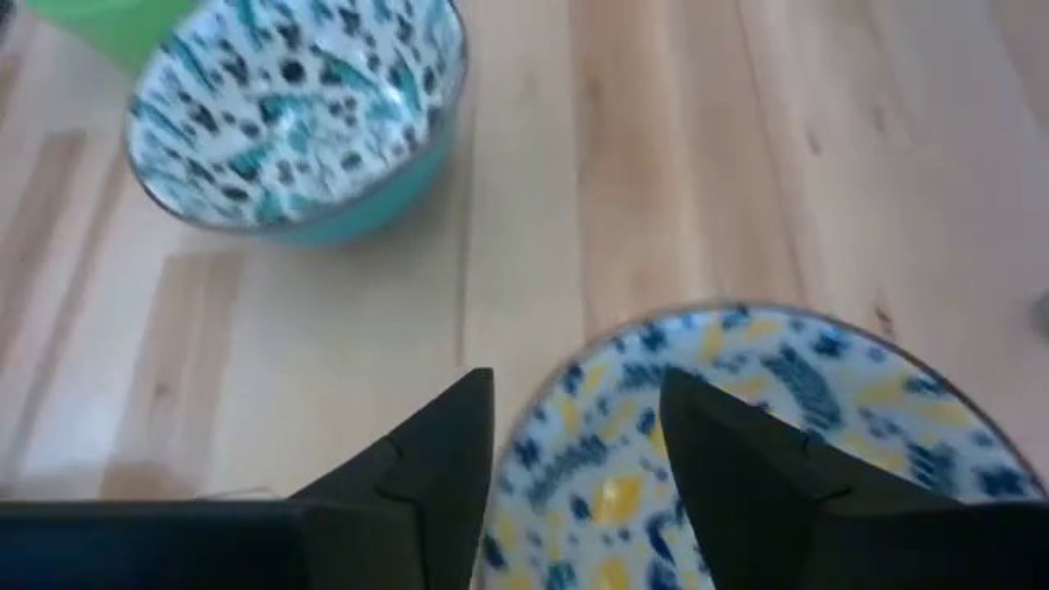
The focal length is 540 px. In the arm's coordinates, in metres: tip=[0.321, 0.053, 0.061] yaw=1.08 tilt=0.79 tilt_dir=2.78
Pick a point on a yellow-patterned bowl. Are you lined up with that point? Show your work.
Yellow-patterned bowl: at (617, 440)
Spot straight below the gripper: (588, 441)
Offset right in the picture: about 0.009 m
Offset up in the picture: about 0.000 m
Picture right, in the arm's axes = (cos(yaw), sin(yaw)) = (cos(1.08), sin(1.08)) = (0.471, 0.882)
Picture up, in the arm's axes = (-sin(yaw), cos(yaw)) = (-0.882, 0.471)
Move = offset right * picture right + offset up * picture up = 0.009 * (0.471, 0.882) + 0.000 * (-0.882, 0.471) = (0.004, 0.008) m
Goal = tip + move = (0.321, 0.053) + (0.004, 0.008) = (0.325, 0.061) m
Distance to move = sqrt(0.004^2 + 0.008^2) = 0.009 m
Lined up (within 0.02 m)? 0.009 < 0.02, so yes
